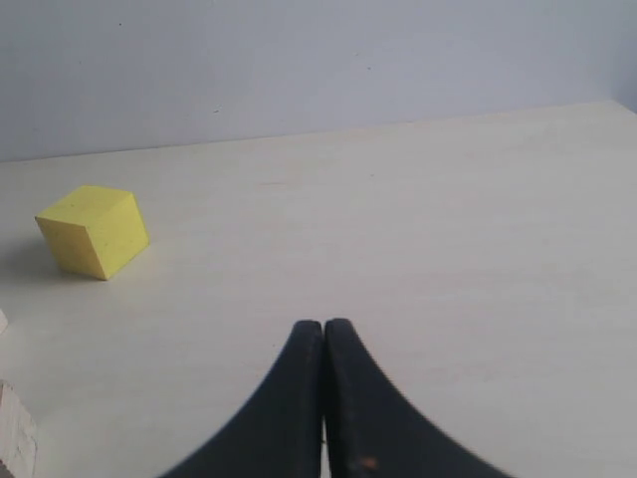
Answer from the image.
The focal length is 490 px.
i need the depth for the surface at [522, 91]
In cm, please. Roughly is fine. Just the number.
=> 67
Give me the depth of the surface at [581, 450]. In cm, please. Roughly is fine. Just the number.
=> 28
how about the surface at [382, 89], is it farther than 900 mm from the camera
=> No
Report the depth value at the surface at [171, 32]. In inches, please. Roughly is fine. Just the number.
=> 24
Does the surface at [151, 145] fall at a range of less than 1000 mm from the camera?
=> Yes
